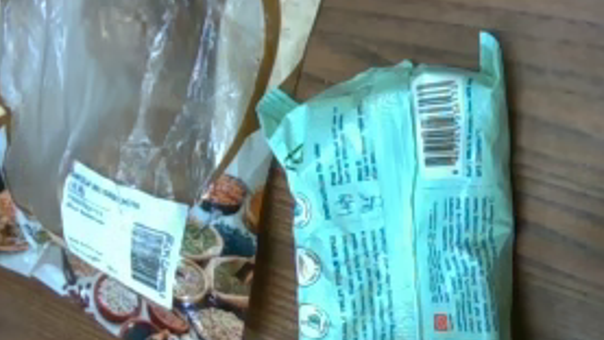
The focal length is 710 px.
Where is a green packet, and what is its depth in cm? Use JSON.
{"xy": [389, 149], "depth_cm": 20.9}
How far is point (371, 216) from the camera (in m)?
0.21
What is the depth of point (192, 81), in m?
0.23
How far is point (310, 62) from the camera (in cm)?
23.5
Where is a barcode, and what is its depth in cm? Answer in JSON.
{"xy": [437, 94], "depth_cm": 20.1}
